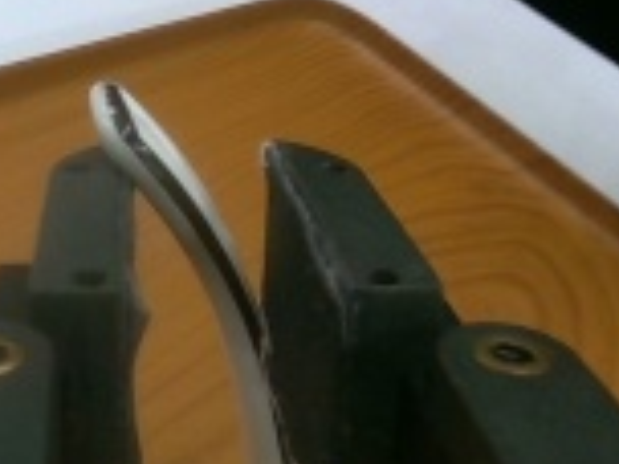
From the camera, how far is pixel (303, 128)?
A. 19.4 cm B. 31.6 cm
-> B
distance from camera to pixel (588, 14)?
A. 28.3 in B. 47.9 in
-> B
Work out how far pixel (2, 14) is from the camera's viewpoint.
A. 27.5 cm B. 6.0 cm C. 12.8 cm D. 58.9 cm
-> A
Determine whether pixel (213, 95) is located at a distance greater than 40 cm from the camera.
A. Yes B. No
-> B
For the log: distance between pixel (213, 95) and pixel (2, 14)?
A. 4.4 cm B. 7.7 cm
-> B
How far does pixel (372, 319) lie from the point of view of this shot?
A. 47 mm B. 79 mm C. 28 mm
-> B
